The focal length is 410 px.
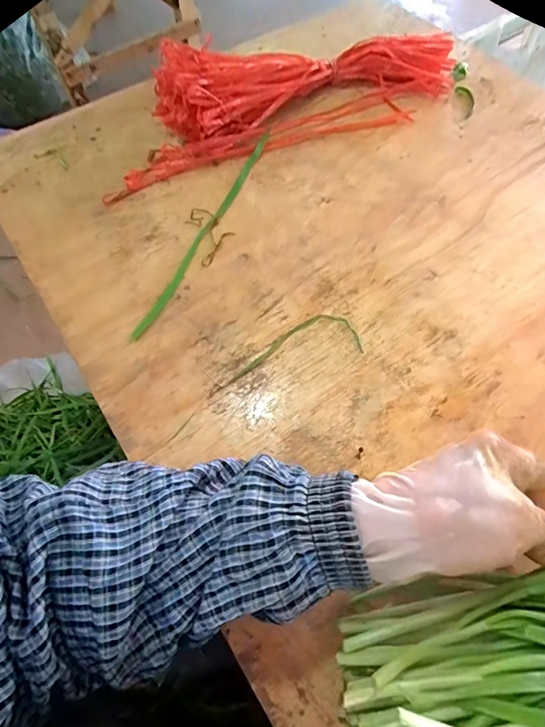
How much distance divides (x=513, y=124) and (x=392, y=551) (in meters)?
0.50

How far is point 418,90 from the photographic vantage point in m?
0.48

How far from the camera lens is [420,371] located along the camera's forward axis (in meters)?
0.32

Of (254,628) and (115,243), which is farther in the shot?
(115,243)

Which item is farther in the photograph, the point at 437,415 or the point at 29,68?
the point at 29,68

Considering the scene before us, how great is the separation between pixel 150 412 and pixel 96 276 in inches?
6.02

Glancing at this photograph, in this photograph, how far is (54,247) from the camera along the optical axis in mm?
393

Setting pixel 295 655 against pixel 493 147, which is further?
pixel 493 147

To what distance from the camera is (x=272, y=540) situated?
0.18 metres

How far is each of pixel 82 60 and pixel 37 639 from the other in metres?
1.31

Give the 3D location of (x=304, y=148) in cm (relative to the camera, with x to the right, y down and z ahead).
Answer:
(3.5, -23.4, 44.3)

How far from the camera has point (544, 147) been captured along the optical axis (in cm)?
43.7

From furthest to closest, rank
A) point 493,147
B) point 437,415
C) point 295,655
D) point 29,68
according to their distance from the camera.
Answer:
point 29,68 > point 493,147 > point 437,415 > point 295,655

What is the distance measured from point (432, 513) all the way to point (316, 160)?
38.2 centimetres

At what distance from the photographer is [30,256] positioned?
38.3cm

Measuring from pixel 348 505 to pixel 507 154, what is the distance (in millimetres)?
436

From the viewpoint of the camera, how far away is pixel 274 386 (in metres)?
0.32

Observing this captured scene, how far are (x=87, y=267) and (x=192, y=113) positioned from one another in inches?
7.39

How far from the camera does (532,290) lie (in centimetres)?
35.1

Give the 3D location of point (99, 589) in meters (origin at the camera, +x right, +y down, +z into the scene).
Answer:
(-0.079, 0.103, 0.187)

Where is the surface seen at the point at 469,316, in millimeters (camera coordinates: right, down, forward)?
(165, -40, 342)

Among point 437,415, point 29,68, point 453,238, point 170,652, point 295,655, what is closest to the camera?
point 170,652

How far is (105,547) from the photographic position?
0.19 metres
